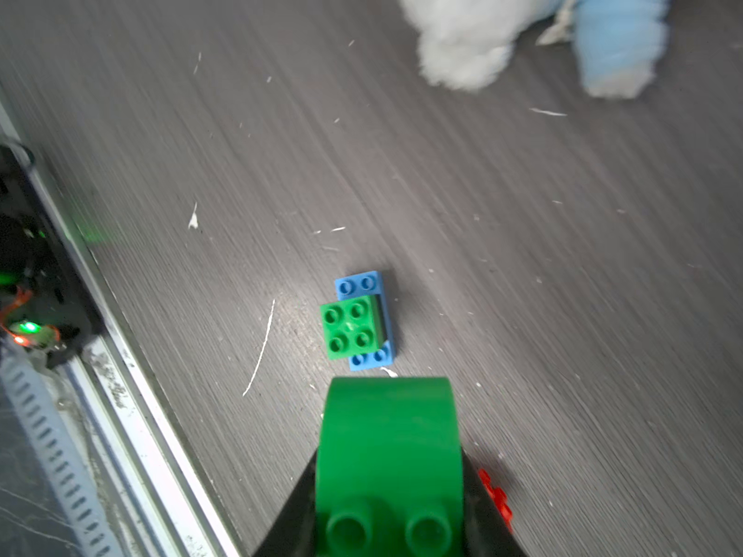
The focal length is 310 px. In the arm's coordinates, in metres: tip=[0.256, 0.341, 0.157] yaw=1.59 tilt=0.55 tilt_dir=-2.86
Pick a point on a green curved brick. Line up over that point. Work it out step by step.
Green curved brick: at (388, 469)
Where the gripper would land: (397, 458)
Offset right in the image ≈ 0.003 m
Offset up in the image ≈ 0.011 m (measured in the arm's xy plane; from this camera angle, the point appears below the landing spot)
Image right, in the arm's axes = (cos(yaw), sin(yaw)) = (cos(1.59), sin(1.59)) = (-0.019, 1.000)
Image up, in the arm's axes = (-sin(yaw), cos(yaw)) = (-1.000, -0.019)
Move = offset right × image right + offset up × image up = 0.003 × (-0.019, 1.000) + 0.011 × (-1.000, -0.019) = (-0.011, 0.003) m
Goal = tip + move = (0.256, 0.341) + (-0.011, 0.003) = (0.245, 0.344) m
Length of the move = √((-0.011)² + 0.003²) = 0.011 m
Lined up already (within 0.02 m)? 0.011 < 0.02, so yes
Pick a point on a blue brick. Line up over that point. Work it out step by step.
Blue brick: at (366, 283)
Where the gripper would land: (397, 458)
Offset right in the image ≈ -0.042 m
Offset up in the image ≈ 0.057 m
Image right, in the arm's axes = (cos(yaw), sin(yaw)) = (cos(1.59), sin(1.59)) = (-0.019, 1.000)
Image up, in the arm's axes = (-sin(yaw), cos(yaw)) = (-1.000, -0.019)
Move = offset right × image right + offset up × image up = -0.042 × (-0.019, 1.000) + 0.057 × (-1.000, -0.019) = (-0.056, -0.043) m
Goal = tip + move = (0.256, 0.341) + (-0.056, -0.043) = (0.200, 0.298) m
Length of the move = √((-0.056)² + (-0.043)²) = 0.071 m
Lined up already (within 0.02 m)? 0.071 ≥ 0.02, so no
